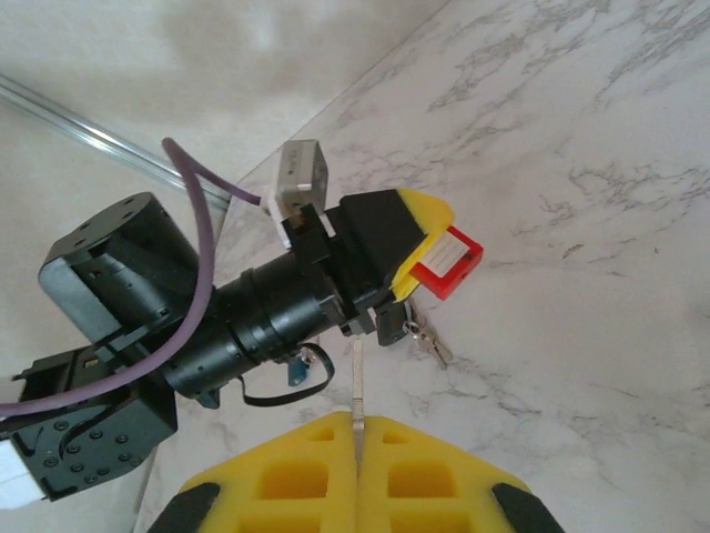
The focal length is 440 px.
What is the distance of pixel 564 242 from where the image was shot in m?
0.293

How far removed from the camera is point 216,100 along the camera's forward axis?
0.732 m

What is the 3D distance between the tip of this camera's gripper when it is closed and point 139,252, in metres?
0.165

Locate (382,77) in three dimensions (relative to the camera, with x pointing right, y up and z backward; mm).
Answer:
(38, 266, -600)

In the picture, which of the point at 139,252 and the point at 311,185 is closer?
the point at 139,252

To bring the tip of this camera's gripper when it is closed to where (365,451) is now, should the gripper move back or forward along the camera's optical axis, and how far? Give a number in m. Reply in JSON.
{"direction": "back", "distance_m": 0.019}

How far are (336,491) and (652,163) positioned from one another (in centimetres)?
29.3

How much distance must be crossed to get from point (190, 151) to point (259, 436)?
0.604 m

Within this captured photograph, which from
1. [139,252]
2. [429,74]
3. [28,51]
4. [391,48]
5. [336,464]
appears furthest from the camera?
[28,51]

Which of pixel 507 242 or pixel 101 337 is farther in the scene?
pixel 507 242

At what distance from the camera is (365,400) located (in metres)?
0.381

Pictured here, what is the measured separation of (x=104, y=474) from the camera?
239 mm

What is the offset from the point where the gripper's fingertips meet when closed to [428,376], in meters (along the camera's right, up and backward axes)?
(0.057, -0.047, -0.245)

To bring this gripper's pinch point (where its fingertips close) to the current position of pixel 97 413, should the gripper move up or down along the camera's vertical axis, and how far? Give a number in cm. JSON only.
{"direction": "down", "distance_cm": 3.9}

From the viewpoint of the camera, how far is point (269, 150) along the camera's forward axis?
833 millimetres

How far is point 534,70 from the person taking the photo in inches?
14.86

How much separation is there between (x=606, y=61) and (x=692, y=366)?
0.232 metres

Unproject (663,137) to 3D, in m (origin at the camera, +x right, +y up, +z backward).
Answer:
(0.192, 0.082, -0.268)

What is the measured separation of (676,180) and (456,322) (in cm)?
16.7

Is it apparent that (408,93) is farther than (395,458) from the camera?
Yes

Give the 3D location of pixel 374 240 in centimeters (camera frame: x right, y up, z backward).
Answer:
(1.1, 1.7, -25.0)

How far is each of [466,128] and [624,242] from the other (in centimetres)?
20.5

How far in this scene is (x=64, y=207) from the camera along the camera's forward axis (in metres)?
0.778

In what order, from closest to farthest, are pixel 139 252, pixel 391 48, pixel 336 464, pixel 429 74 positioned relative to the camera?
pixel 336 464
pixel 139 252
pixel 429 74
pixel 391 48

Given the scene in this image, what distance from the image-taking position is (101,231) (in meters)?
0.212

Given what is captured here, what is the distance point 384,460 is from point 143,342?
0.205 m

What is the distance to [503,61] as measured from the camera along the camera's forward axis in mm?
415
